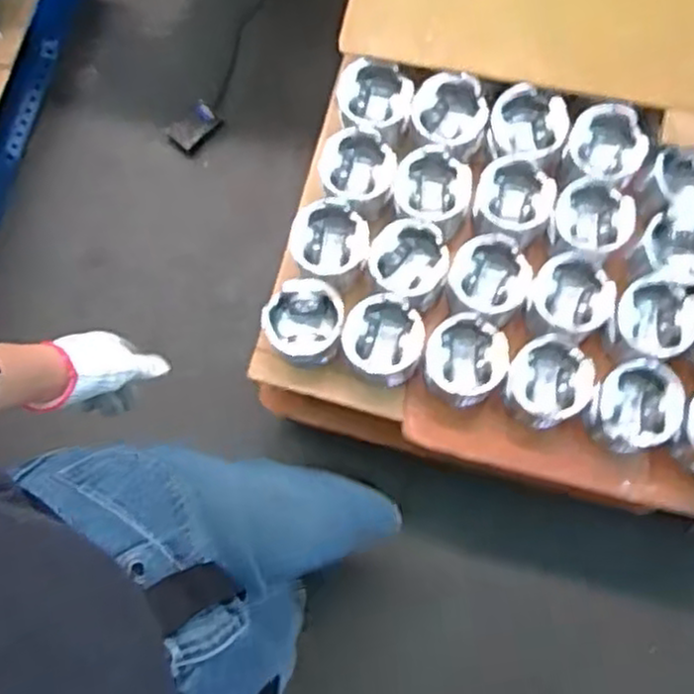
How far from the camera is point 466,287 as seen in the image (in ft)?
3.59

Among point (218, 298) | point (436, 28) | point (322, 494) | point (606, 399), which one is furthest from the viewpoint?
point (218, 298)

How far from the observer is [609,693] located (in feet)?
5.25

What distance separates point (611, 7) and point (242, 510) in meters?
0.99

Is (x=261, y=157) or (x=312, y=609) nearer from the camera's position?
(x=312, y=609)

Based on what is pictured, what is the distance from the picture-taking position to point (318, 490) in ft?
2.92

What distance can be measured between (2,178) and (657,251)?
1317 mm

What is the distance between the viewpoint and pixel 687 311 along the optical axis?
3.401 feet

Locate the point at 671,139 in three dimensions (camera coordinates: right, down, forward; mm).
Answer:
(484, -309, 1104)

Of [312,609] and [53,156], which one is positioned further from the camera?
[53,156]

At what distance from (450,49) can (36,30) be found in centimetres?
93.4

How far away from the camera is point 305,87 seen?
5.151 ft

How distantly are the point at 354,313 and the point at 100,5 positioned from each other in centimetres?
104.8

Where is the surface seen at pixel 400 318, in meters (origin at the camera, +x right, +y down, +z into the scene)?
(0.079, -0.042, 1.097)

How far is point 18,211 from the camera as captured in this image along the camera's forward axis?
1608mm

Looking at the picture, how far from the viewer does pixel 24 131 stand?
1.61 m

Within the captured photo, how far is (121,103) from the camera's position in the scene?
1.61 meters

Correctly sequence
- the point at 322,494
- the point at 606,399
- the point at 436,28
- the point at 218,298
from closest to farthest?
1. the point at 322,494
2. the point at 606,399
3. the point at 436,28
4. the point at 218,298

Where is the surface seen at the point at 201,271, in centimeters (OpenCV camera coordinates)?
(-30.1, -15.5, 155.2)

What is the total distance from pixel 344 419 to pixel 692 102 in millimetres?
723

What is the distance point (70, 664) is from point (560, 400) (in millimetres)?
852

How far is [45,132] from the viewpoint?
161.2cm

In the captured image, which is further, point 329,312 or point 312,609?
point 312,609
